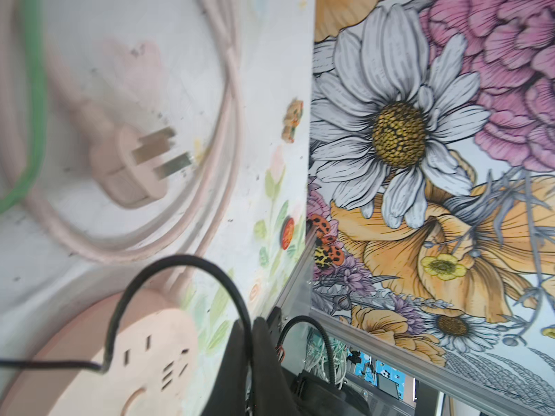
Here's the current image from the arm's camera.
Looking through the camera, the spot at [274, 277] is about 14.8 inches away.
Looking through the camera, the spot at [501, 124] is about 14.0 inches away.
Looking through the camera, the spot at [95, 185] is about 4.2 inches away.
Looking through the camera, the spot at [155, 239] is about 5.8 inches away.
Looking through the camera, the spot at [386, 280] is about 22.0 inches away.
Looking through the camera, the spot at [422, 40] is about 13.5 inches away.
